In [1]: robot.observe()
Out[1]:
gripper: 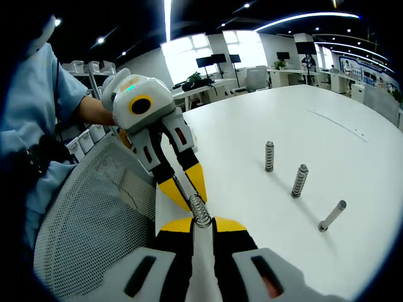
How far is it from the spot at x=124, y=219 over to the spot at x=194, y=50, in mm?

4952

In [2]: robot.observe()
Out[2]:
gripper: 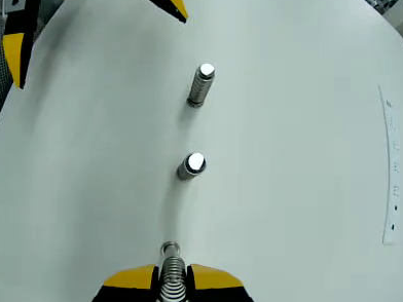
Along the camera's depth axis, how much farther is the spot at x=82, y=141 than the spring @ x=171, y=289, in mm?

98

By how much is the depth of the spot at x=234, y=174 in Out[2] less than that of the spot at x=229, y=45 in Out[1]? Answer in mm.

3237

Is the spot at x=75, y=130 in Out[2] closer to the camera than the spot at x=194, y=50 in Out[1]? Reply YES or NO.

YES.

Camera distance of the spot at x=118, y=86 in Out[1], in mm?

124

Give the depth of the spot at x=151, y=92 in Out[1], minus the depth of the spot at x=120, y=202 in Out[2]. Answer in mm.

-61

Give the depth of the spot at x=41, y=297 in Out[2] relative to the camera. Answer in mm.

143

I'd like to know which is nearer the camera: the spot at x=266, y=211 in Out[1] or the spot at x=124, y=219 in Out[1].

spot at x=266, y=211 in Out[1]

